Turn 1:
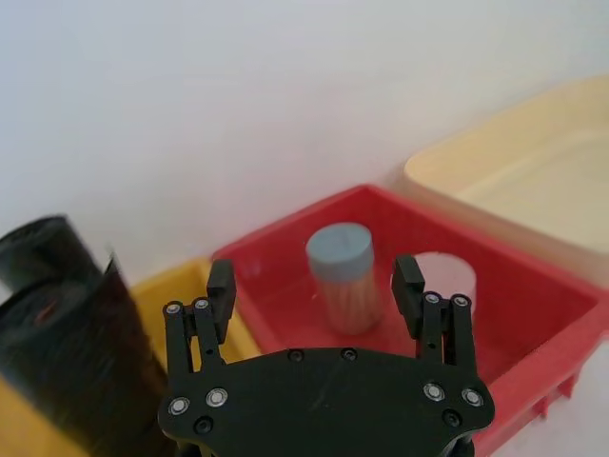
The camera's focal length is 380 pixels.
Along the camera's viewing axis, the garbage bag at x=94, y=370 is 15.4 cm out.
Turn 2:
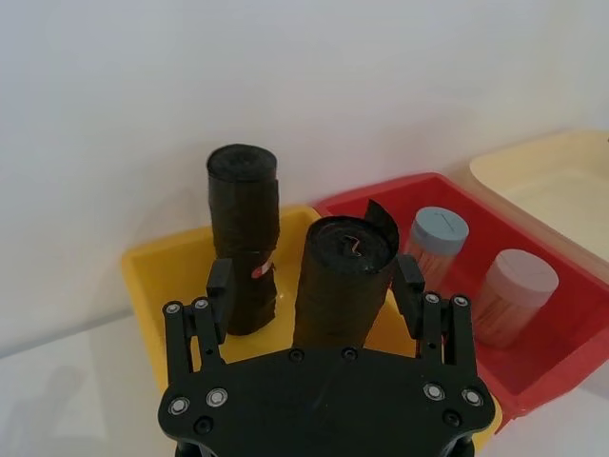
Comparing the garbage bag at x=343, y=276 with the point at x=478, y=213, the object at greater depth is the point at x=478, y=213.
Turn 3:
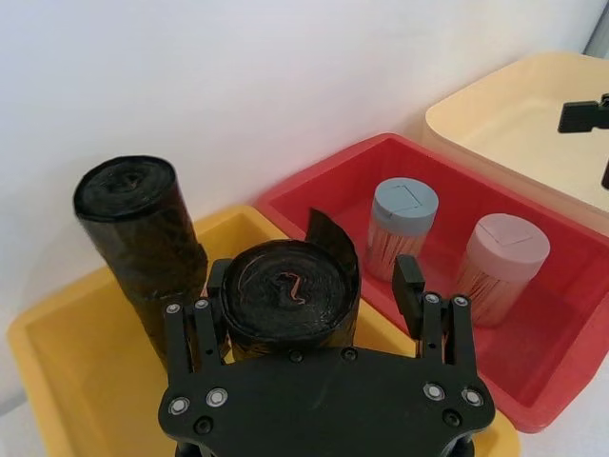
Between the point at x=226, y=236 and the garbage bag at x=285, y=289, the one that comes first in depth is the garbage bag at x=285, y=289.
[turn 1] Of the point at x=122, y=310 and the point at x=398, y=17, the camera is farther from the point at x=398, y=17.
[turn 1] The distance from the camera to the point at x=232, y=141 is 32.3 cm.
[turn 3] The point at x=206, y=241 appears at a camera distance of 28.7 cm.
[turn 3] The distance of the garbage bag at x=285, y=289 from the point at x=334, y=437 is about 4.9 cm.
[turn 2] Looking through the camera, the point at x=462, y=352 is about 12.9 cm away.
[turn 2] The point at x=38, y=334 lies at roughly 29.7 cm from the camera.
